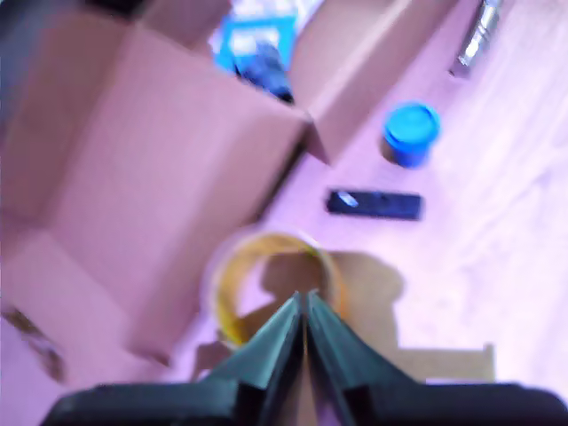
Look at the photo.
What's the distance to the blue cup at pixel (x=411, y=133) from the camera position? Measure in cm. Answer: approximately 26.6cm
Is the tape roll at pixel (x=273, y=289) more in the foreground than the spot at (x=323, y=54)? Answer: yes
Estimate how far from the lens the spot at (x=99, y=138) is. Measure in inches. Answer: approximately 13.8in
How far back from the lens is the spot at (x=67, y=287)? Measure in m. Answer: approximately 0.338m
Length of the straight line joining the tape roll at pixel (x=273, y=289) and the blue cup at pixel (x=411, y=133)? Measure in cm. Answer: approximately 14.7cm
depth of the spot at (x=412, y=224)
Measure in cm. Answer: approximately 28.8cm
